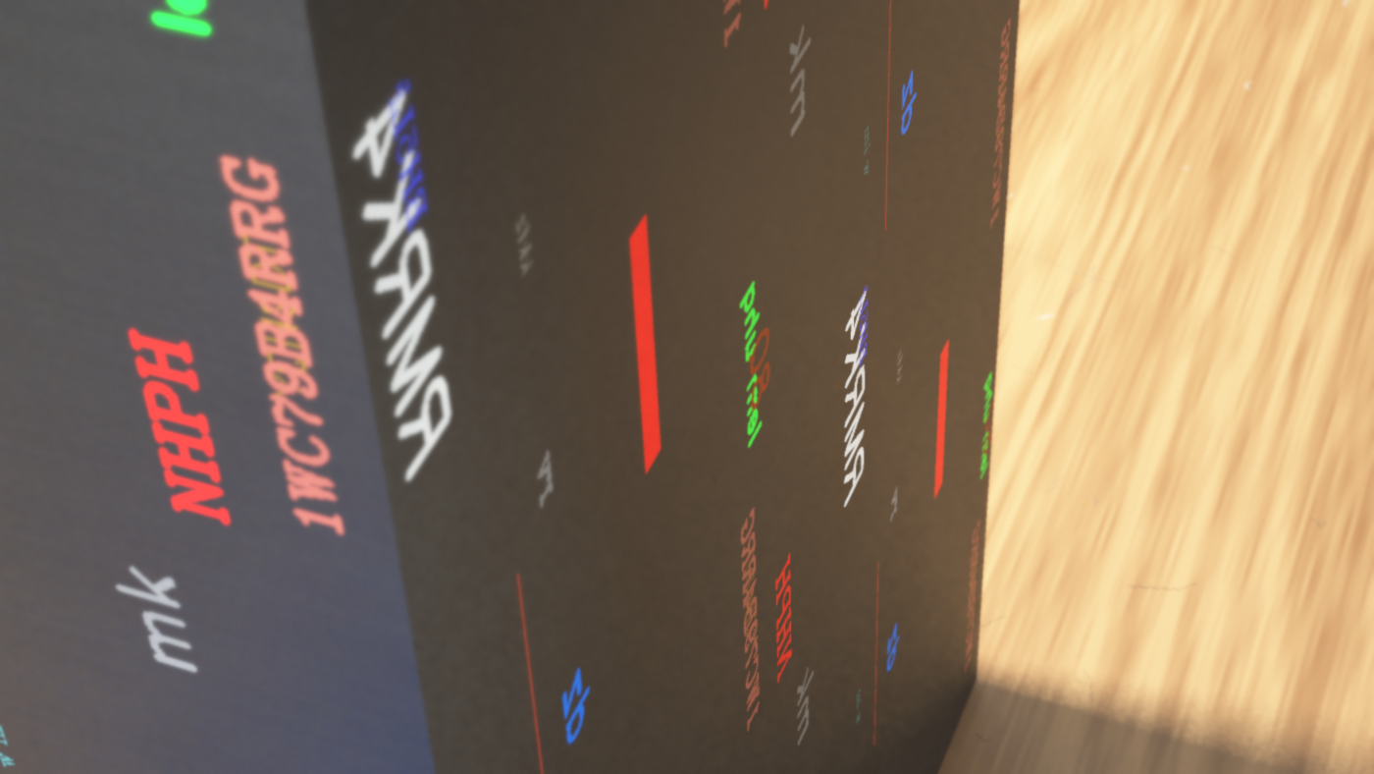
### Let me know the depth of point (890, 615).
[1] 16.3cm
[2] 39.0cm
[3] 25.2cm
[2] 39.0cm

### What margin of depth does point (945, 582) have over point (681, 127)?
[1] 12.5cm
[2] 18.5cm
[2] 18.5cm

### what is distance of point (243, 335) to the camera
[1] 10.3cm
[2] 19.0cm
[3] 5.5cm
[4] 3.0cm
[2] 19.0cm

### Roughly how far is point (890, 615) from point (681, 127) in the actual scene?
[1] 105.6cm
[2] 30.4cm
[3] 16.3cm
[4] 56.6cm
[3] 16.3cm

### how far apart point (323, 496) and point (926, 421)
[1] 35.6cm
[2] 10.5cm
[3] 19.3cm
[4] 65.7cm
[3] 19.3cm

